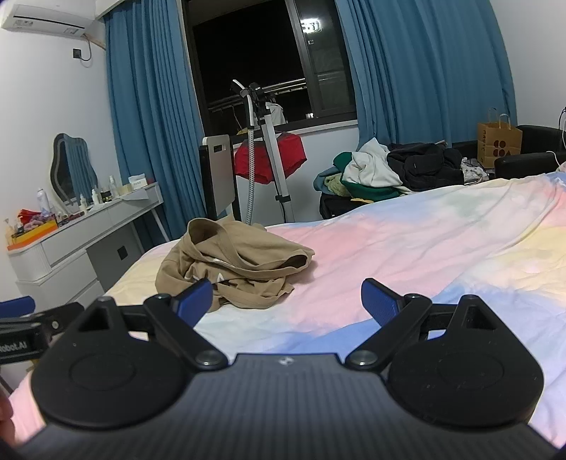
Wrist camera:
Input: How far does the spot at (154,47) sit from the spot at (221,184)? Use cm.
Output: 144.0 cm.
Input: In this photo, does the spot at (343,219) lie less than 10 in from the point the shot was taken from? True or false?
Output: False.
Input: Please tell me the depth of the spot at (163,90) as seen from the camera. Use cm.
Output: 163.4 cm.
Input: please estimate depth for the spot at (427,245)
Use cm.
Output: 43.1 cm.
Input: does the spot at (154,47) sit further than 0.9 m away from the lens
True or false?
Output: True.
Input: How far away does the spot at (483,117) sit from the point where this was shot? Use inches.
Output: 52.0 in.
